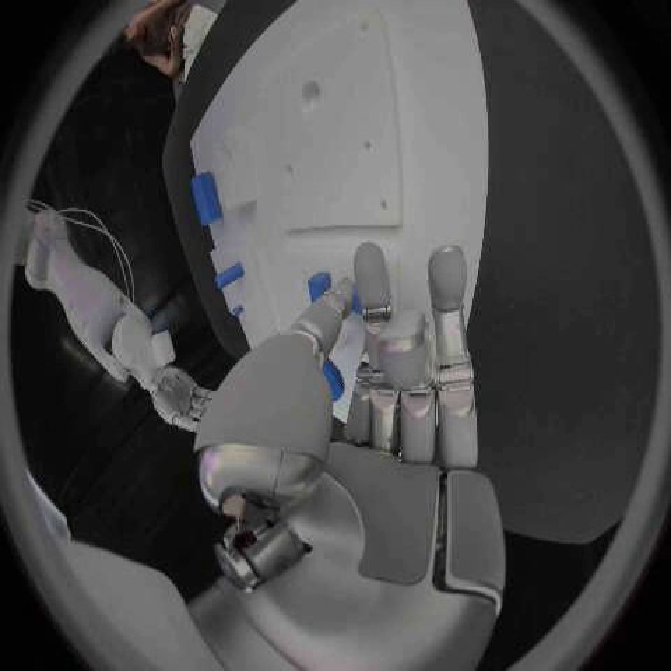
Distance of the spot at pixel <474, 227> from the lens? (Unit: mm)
85 mm or so.
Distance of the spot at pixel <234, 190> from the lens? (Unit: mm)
155 mm or so.
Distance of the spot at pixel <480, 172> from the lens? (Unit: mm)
70 mm or so.
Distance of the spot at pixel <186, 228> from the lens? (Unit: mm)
373 mm or so.
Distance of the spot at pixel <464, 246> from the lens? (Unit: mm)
93 mm or so.
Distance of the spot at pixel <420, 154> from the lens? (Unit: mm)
84 mm or so.
